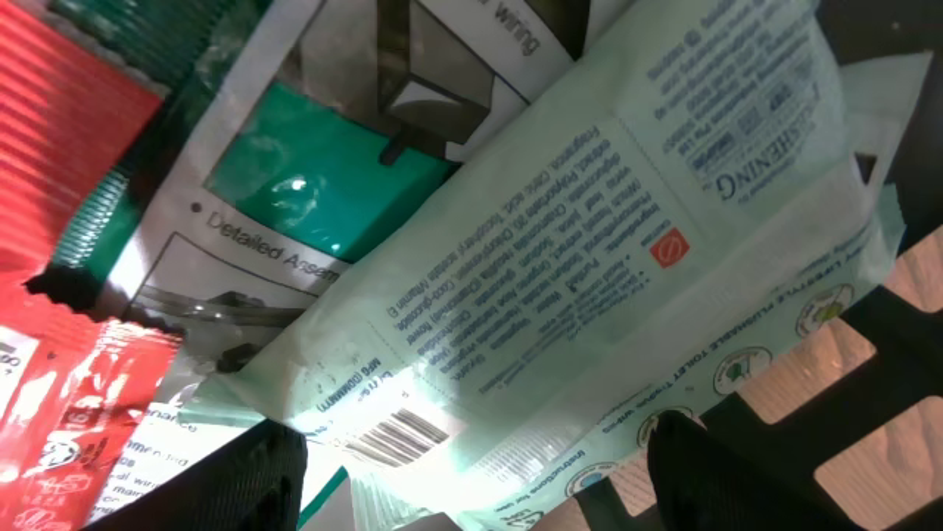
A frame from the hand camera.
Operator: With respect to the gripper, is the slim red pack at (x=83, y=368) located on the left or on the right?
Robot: left
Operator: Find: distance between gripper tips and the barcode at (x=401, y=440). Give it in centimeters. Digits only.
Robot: 1.8
